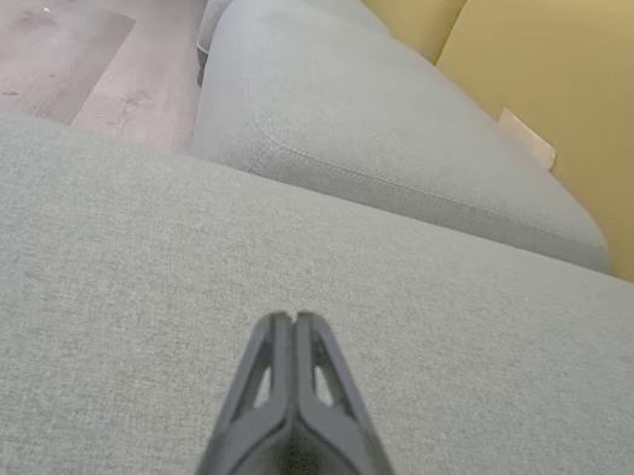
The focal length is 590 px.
> Who is nearer to the camera, the point at (349, 313) or the point at (572, 16)? Tell me briefly.
Going with the point at (349, 313).
> At what distance from the camera does the point at (363, 309) appear? Round it. Tell me briefly.
Roughly 34 cm.
> Can you estimate how far the point at (363, 309) is from the point at (11, 374)? Round it. Tell me briefly.
That's roughly 19 cm.
